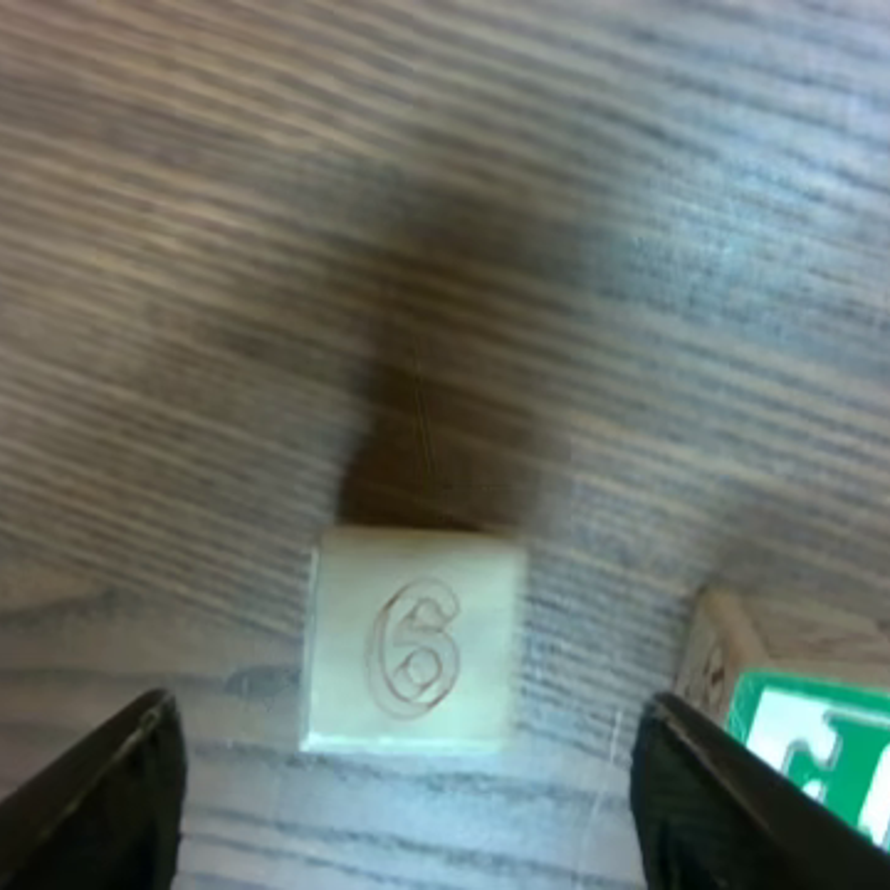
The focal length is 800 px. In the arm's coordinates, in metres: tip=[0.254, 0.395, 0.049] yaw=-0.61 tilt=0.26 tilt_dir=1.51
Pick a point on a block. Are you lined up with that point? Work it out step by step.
Block: at (416, 601)
Going straight down, the gripper lands at: (429, 641)
Error right in the image ~ -0.002 m
Error up in the image ~ 0.006 m
Image right, in the arm's axes = (cos(yaw), sin(yaw)) = (cos(-0.61), sin(-0.61)) = (0.820, -0.573)
Image up, in the arm's axes = (-sin(yaw), cos(yaw)) = (0.573, 0.820)
Move = error right * image right + error up * image up = -0.002 * (0.820, -0.573) + 0.006 * (0.573, 0.820) = (0.002, 0.006) m
Target = tip + move = (0.254, 0.395) + (0.002, 0.006) = (0.256, 0.401) m
Length of the move = sqrt(0.002**2 + 0.006**2) = 0.006 m
Lined up (within 0.02 m)? 0.006 < 0.02, so yes
